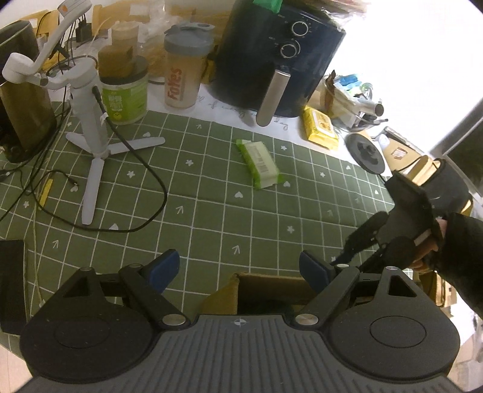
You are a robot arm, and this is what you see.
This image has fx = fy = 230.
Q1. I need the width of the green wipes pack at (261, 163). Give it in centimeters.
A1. 5.2

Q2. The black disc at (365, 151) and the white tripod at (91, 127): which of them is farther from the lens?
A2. black disc

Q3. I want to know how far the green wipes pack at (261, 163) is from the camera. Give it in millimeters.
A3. 411

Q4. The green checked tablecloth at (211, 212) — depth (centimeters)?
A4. 35.8

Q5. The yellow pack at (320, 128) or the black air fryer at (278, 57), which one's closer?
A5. black air fryer

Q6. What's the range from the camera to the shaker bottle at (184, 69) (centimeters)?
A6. 34.7

